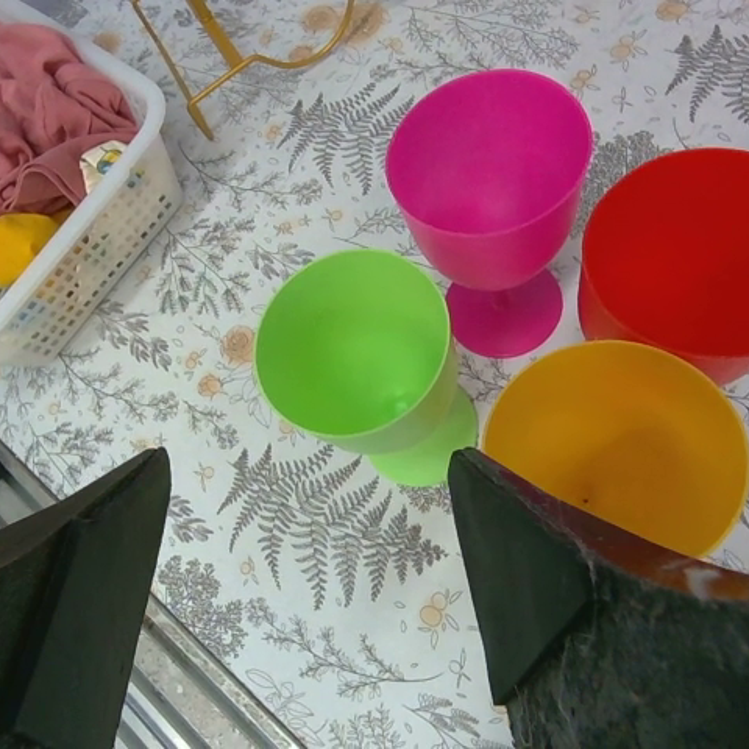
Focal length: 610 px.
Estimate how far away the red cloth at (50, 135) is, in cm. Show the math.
Actual size ~ 13.7 cm
Endpoints: (42, 212), (61, 35)
Size in the image = sqrt((61 - 42)**2 + (212 - 35)**2) = 178 px
Distance from the camera = focal length * actual size / size in the image = 610 * 13.7 / 178 = 46.9 cm
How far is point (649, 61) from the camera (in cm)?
42.2
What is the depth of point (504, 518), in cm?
10.8
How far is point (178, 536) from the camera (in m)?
0.43
